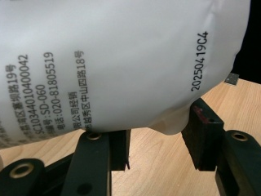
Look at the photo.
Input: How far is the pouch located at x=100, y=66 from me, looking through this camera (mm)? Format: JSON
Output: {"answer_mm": 54}
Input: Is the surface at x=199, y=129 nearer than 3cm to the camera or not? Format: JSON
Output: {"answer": false}
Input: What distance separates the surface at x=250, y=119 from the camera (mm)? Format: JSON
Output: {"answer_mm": 244}
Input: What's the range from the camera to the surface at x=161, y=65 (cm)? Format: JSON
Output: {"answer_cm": 5.7}
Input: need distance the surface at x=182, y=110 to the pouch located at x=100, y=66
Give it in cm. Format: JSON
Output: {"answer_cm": 4.1}
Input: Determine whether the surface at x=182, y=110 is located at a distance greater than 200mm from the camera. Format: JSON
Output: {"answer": false}
